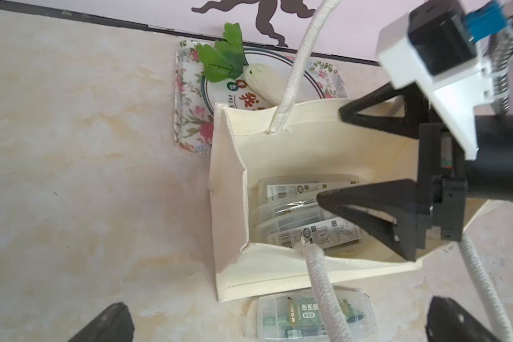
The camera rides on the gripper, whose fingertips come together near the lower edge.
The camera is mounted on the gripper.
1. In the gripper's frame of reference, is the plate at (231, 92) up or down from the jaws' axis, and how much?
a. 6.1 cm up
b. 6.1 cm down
b
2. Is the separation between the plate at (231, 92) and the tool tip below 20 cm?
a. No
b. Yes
a
